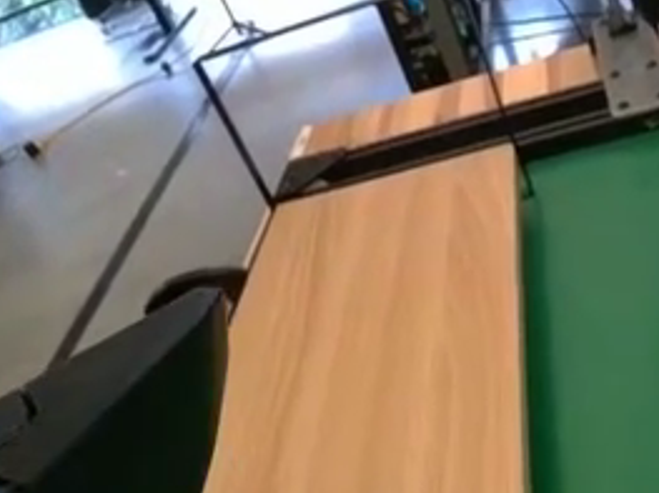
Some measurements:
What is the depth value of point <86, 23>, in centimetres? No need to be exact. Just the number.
392

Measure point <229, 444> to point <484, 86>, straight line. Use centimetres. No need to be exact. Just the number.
45

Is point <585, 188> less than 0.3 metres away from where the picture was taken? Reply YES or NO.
NO

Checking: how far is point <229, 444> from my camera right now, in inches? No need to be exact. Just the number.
18

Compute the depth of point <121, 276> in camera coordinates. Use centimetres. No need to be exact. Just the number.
236

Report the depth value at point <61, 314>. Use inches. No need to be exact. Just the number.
91

